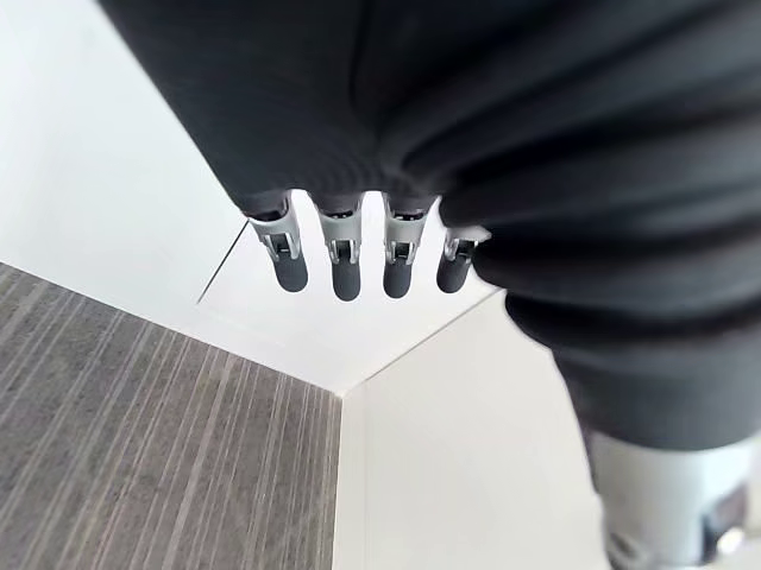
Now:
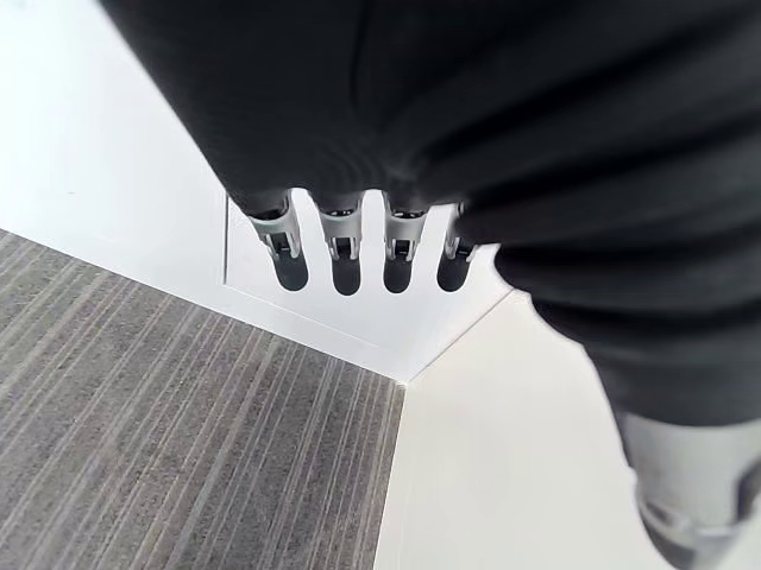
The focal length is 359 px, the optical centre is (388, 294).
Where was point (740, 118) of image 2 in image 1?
on the gripper
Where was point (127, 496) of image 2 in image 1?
[109, 519]
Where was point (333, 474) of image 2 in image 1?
[295, 477]
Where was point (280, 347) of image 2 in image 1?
[236, 364]
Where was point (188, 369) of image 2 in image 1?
[151, 388]
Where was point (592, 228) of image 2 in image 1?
on the gripper
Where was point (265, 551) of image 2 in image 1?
[246, 552]
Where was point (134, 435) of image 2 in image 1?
[106, 457]
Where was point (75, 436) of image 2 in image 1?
[41, 462]
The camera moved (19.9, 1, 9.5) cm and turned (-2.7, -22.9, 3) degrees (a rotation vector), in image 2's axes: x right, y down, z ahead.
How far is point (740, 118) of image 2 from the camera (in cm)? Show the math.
Same point in image 1: it moves with the camera, so can't triangulate
Depth ~ 4.7 cm
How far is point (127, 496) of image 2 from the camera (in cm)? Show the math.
Same point in image 1: (109, 519)
Lens distortion: small
Without the rotation = (109, 519) rotated by (2.7, 22.9, -3) degrees = (305, 467)
Shift in x = 305 - 127 = 178 px
Pixels from centre = 305 - 388 = -83 px
Depth = (focal length * move right - pixels from centre * move ahead) / shift = (359 * 19.9 - (-83) * 9.5) / 178 = (7144.1 - (-788.5)) / 178 = 7932.6 / 178 = 44.6 cm
